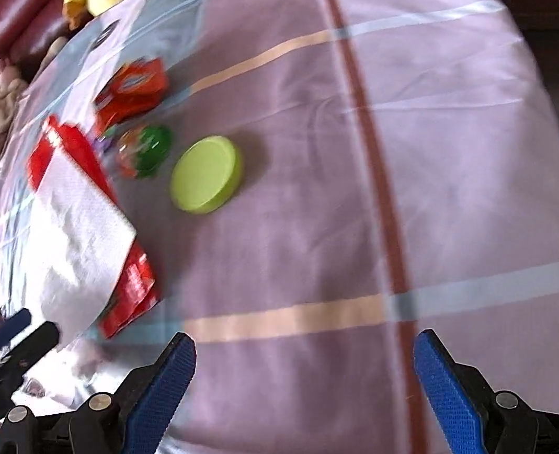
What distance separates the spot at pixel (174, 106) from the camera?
27.4 cm.
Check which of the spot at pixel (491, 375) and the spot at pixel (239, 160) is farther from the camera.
The spot at pixel (239, 160).
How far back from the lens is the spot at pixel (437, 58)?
17.8 cm.
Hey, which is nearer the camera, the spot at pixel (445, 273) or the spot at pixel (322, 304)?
The spot at pixel (445, 273).
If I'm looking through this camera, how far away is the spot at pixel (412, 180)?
16.4 cm.
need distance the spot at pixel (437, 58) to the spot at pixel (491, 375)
19.7 cm.
